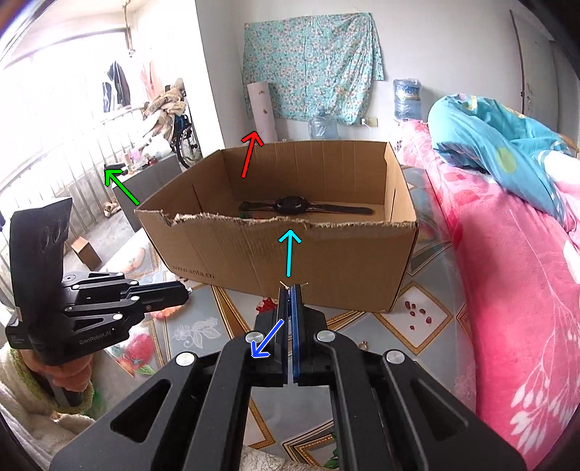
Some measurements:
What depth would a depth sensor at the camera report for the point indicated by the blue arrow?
About 73 mm.
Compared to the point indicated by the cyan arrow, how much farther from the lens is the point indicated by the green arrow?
About 1372 mm.
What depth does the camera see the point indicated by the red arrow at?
About 2159 mm.
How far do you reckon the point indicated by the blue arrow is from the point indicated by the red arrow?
About 2413 mm.
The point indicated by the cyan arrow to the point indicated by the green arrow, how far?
About 2297 mm.
